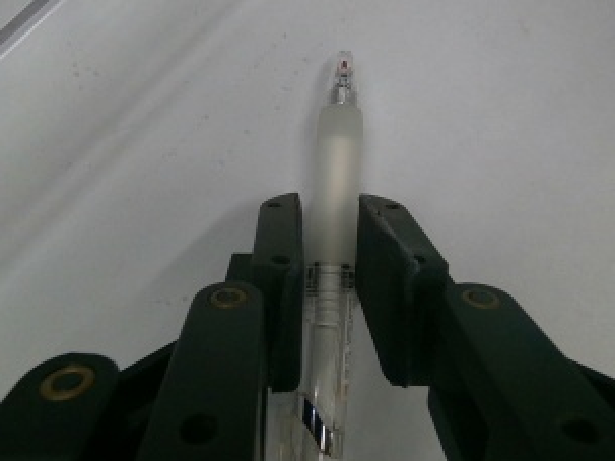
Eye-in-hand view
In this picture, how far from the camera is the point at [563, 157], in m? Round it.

That's 0.12 meters.

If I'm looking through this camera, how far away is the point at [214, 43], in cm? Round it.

12 centimeters or so.

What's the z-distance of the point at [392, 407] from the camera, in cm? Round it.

11 centimeters or so.

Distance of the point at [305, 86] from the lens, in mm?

The point at [305, 86] sits about 118 millimeters away.

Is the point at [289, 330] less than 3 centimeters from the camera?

No

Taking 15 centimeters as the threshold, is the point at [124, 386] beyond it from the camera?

No

